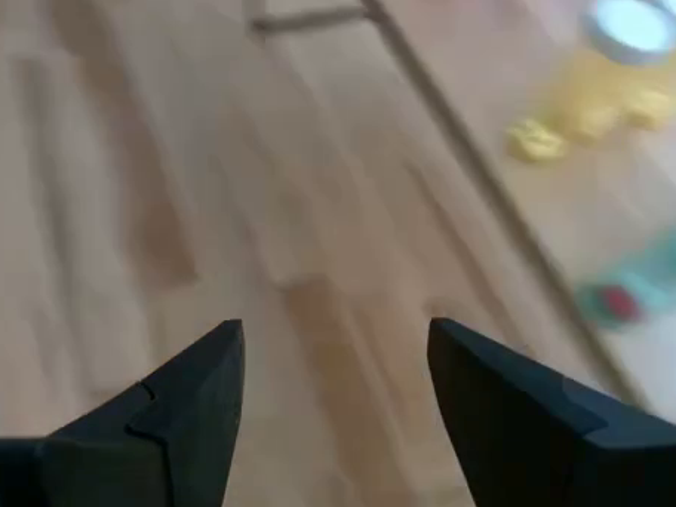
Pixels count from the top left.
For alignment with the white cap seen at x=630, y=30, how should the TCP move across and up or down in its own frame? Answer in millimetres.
Right: 106 mm, up: 71 mm.
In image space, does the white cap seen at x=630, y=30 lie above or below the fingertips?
Above.
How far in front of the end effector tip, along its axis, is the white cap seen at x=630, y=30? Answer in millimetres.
About 89 mm.
